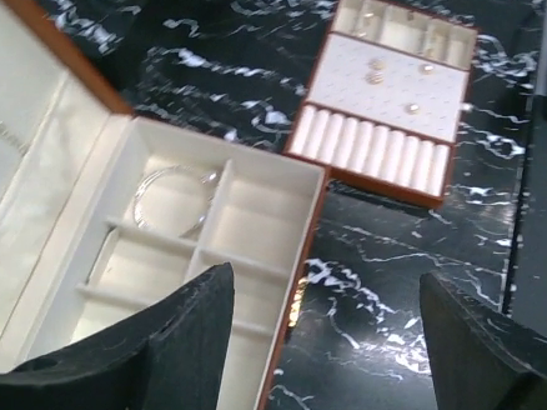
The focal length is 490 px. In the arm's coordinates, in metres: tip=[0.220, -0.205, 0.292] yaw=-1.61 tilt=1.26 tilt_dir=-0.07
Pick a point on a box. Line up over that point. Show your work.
Box: pixel (379, 116)
Where the gripper would land: (299, 371)
Gap right in the image ≈ 0.068 m
Gap up in the image ≈ 0.237 m
Image right, in the arm's axes = (cos(yaw), sin(yaw)) = (cos(-1.61), sin(-1.61)) = (-0.039, -0.999)
Image up, in the arm's axes = (-sin(yaw), cos(yaw)) = (0.999, -0.039)
Move = gap right · image right + gap up · image up = 0.068 · (-0.039, -0.999) + 0.237 · (0.999, -0.039) = (0.234, -0.077) m
Target = tip + move = (0.220, -0.205) + (0.234, -0.077) = (0.454, -0.282) m
Length of the move = √(0.234² + (-0.077)²) = 0.246 m
Lined up before the move (within 0.02 m)? 0.246 ≥ 0.02, so no
